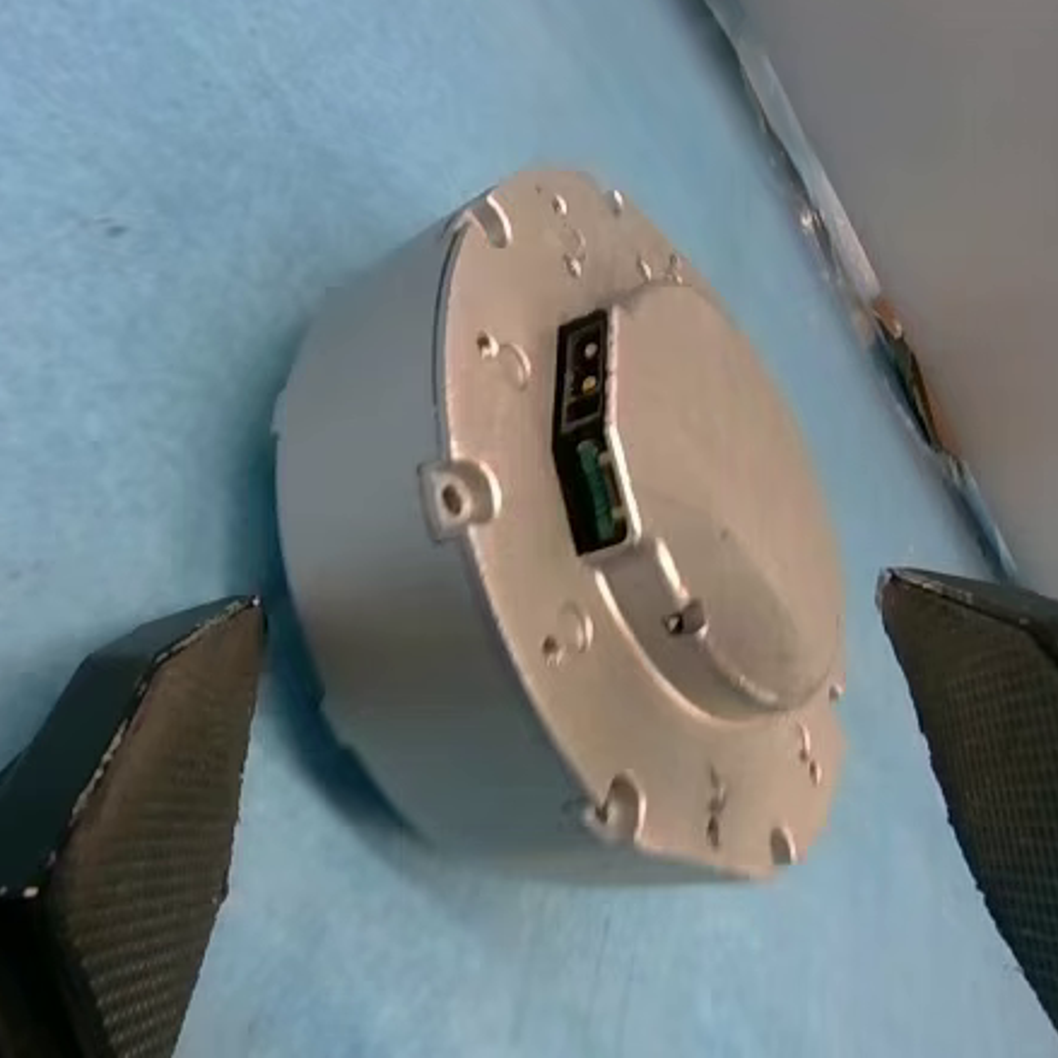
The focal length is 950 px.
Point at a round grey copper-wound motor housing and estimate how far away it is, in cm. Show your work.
Position in the image: (562, 553)
Endpoints: (462, 208), (650, 878)
Span in pixels = sqrt((650 - 462)**2 + (878 - 208)**2) = 696 px
True span ~ 8.1 cm
Distance from the camera = focal length * true span / span in pixels = 950 * 8.1 / 696 = 11.1 cm
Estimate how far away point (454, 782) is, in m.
0.104
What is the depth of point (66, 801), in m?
0.063
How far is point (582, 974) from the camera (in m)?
0.151
